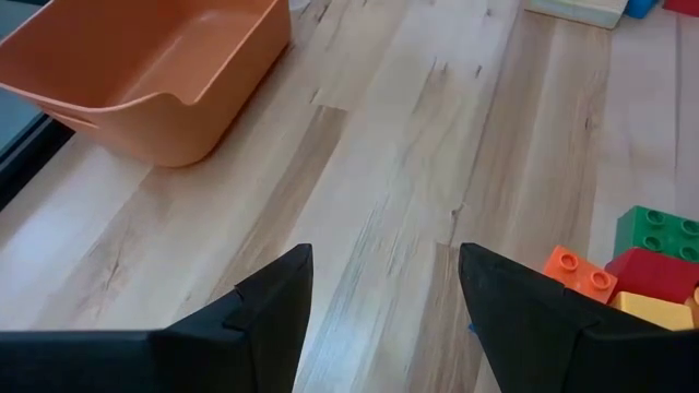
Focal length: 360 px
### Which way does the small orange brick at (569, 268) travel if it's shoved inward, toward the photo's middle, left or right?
left

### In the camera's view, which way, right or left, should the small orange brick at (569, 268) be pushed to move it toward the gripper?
left

